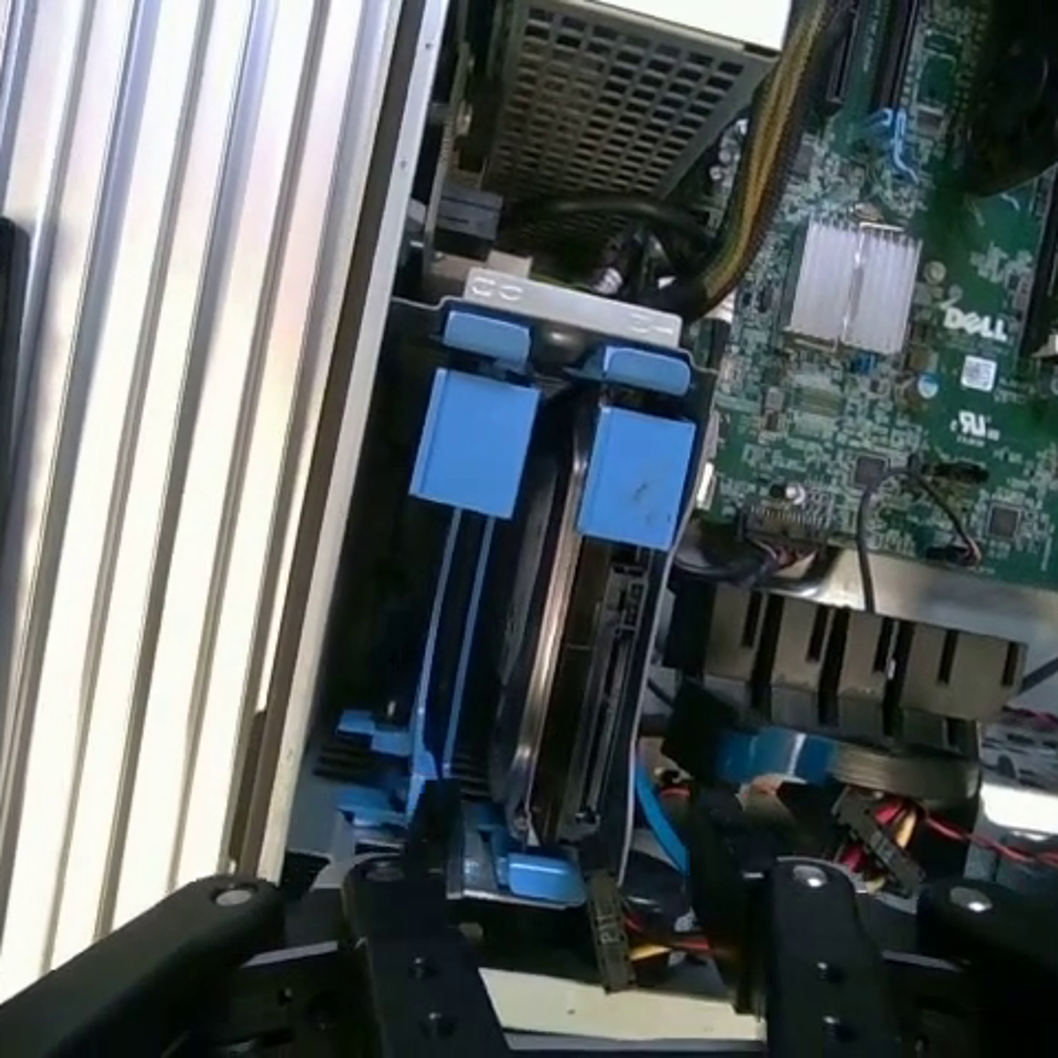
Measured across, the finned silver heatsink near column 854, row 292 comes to 4.5 centimetres.
